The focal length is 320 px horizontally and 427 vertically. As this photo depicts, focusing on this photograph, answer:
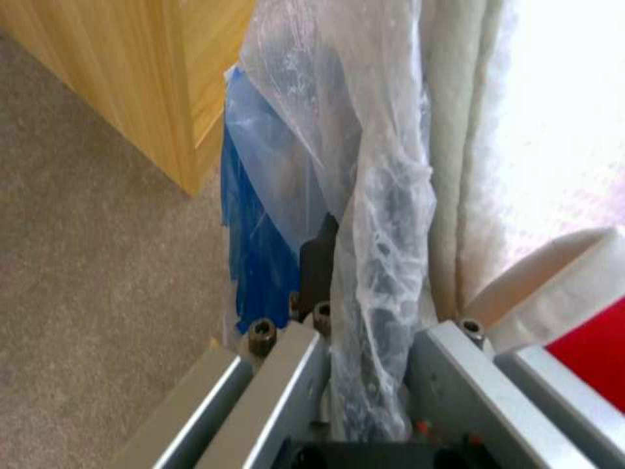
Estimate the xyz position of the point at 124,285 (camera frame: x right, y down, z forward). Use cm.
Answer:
(-25.6, 5.0, 43.0)

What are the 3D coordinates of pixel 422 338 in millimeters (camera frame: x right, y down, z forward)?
(33, 23, 94)

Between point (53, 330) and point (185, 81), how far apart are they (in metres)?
0.30

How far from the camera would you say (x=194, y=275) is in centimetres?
45.9

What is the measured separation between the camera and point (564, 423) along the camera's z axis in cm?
7.2

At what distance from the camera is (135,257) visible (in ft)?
1.45

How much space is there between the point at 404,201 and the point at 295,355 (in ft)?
0.15

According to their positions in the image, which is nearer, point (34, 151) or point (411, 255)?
point (411, 255)

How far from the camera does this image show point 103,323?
412 mm

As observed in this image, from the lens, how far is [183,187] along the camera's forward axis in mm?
482

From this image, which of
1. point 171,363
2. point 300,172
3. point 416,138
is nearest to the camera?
point 416,138

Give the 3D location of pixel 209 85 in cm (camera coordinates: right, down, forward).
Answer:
(-11.6, -12.9, 36.0)

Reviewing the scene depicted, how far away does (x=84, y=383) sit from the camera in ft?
1.28

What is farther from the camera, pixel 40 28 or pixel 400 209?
pixel 40 28

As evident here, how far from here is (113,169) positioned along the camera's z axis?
46.4 centimetres

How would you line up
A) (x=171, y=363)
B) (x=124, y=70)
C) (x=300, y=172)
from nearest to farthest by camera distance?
(x=300, y=172) < (x=124, y=70) < (x=171, y=363)

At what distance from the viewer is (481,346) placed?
0.311 ft

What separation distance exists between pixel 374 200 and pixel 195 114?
0.34 meters

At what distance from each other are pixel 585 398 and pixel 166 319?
45.0cm

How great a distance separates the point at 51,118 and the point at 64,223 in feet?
0.42

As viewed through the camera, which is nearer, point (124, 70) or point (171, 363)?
point (124, 70)

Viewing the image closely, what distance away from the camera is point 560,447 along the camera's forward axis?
0.206 feet
